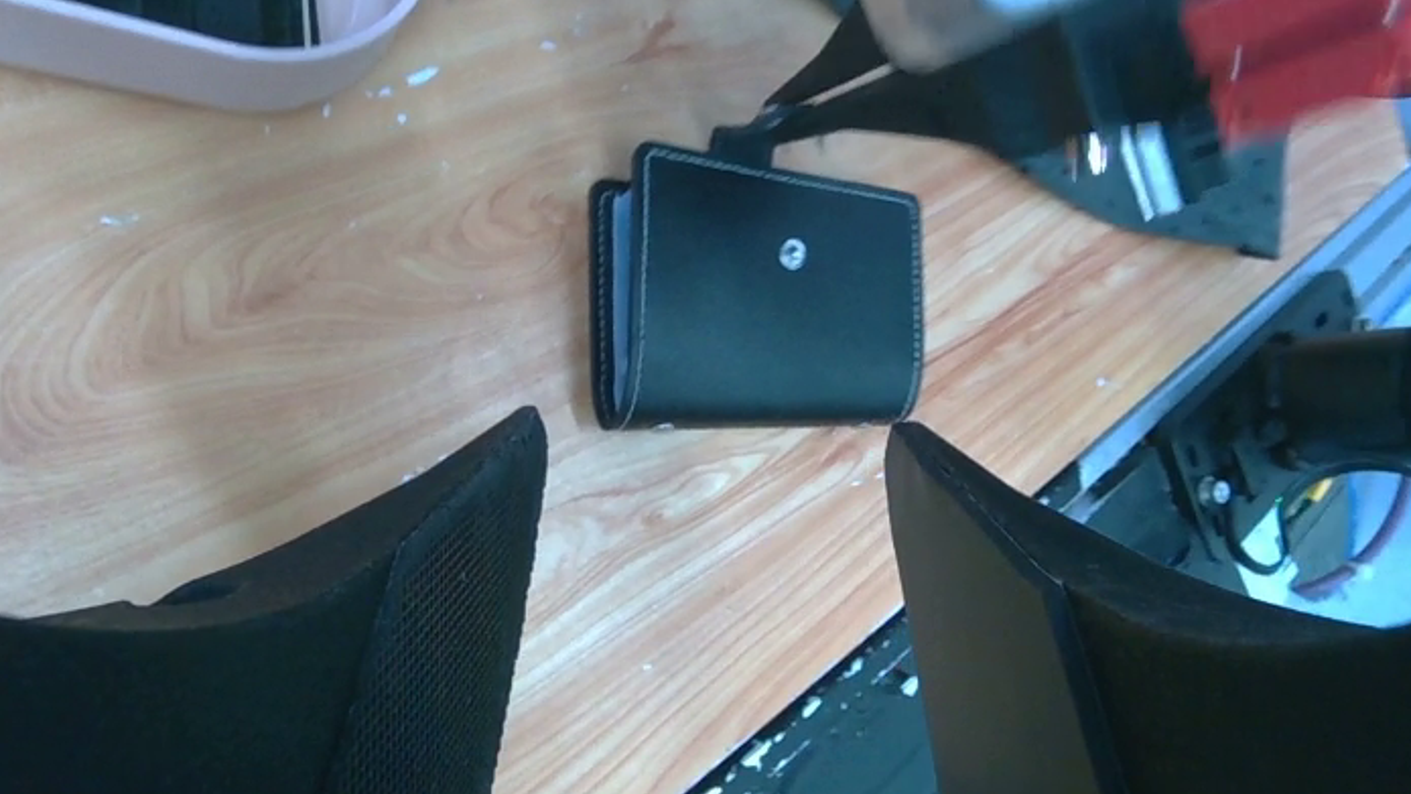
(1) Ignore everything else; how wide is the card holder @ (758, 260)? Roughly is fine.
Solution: 7 centimetres.
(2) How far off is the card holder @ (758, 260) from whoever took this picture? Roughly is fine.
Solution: 25 centimetres.
